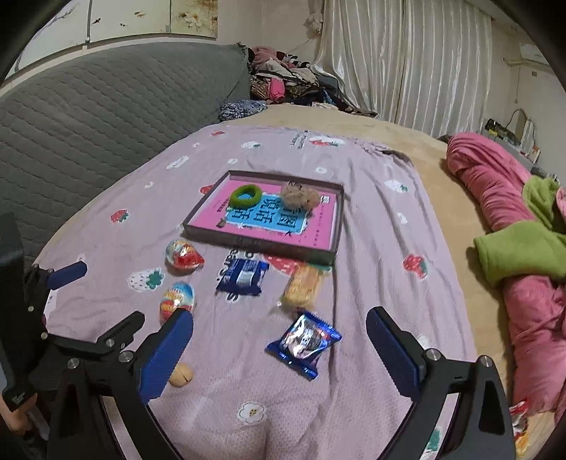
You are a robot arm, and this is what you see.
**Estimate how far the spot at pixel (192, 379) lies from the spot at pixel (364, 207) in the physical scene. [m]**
roughly 0.470m

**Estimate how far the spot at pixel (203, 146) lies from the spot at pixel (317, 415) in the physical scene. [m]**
roughly 0.867m

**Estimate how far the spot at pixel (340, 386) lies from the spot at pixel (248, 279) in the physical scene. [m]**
roughly 0.196m

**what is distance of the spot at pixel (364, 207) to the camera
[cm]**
roughly 47.1cm

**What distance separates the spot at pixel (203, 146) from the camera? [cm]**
roughly 73.6cm

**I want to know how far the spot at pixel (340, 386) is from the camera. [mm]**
roughly 220mm

